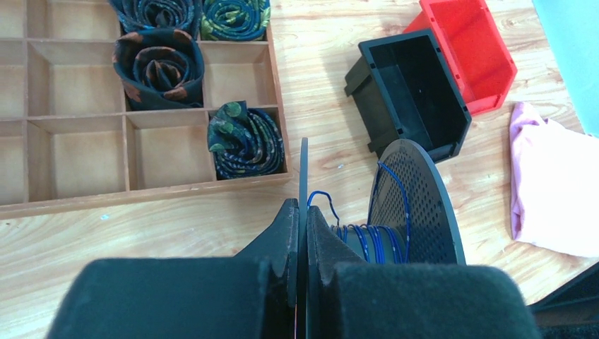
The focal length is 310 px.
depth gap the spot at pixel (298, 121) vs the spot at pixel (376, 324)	15.4 in
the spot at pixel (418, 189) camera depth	6.1 in
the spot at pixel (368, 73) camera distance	15.2 in
